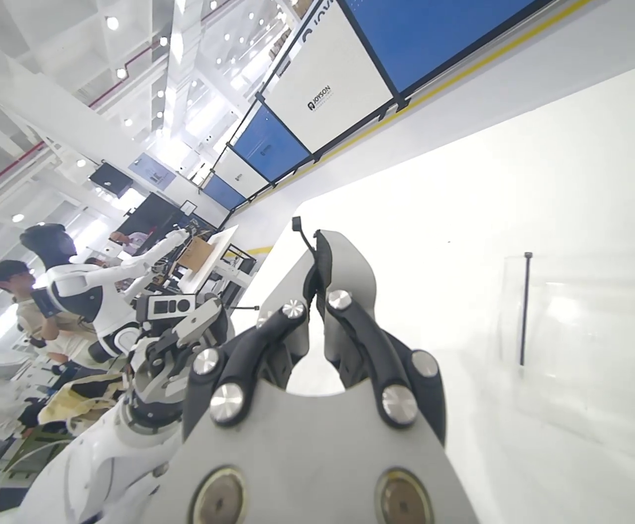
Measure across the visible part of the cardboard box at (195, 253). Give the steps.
Physical size ≈ 22.0 cm
Edge pixels: (187, 267), (204, 241)
Size in pixels = sqrt((204 - 187)^2 + (267 - 241)^2) = 31 px
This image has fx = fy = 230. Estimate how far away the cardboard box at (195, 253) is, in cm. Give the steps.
Distance = focal length * physical size / size in pixels = 230 * 22.0 / 31 = 163.2 cm
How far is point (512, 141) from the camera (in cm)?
30.8
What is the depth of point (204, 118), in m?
4.740
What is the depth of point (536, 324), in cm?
19.0
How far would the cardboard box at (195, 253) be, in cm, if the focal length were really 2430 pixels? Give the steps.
Distance = focal length * physical size / size in pixels = 2430 * 22.0 / 31 = 1724.5 cm
